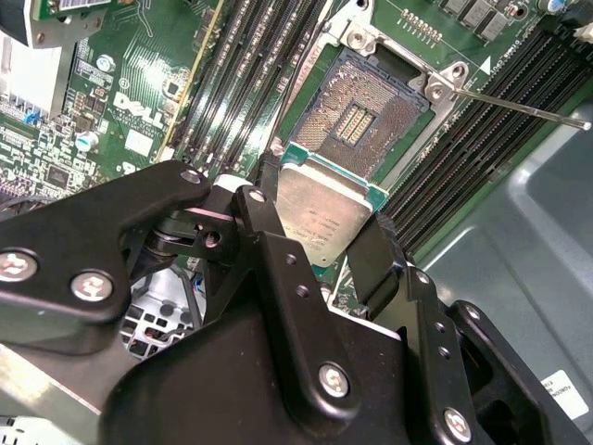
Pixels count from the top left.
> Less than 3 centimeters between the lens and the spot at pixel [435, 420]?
no
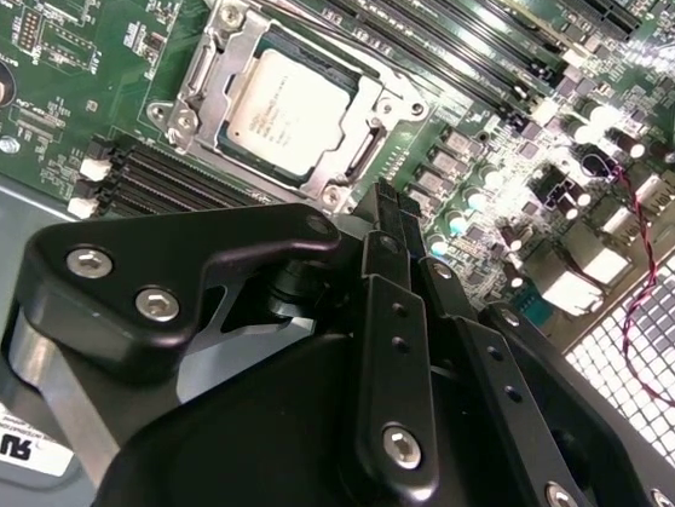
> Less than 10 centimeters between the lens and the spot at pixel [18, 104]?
no
